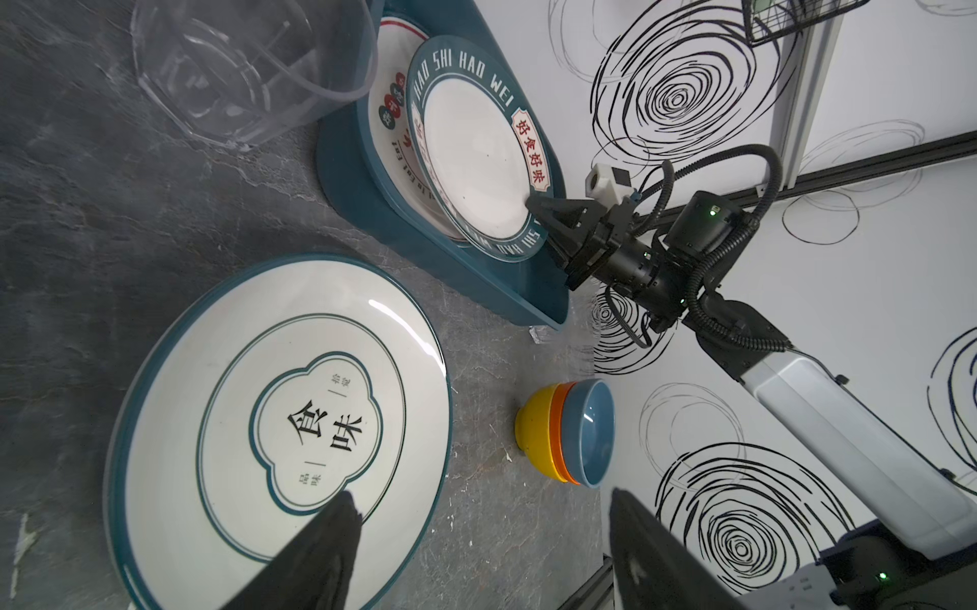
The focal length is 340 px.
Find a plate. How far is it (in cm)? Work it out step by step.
Position in the image: (286, 403)
Edges: (113, 434), (449, 429)
Size in pixels = √((449 - 113)² + (434 - 429)²) = 336 px
Actual size ≈ 19.6 cm
Depth = focal length × actual size / size in pixels = 340 × 19.6 / 336 = 19.8 cm
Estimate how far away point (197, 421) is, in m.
0.156
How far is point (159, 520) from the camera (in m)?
0.137
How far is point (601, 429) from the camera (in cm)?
43.7
